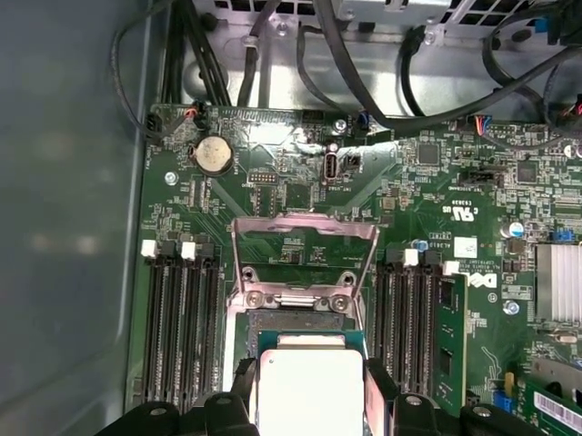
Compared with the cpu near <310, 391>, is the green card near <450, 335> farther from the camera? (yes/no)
yes
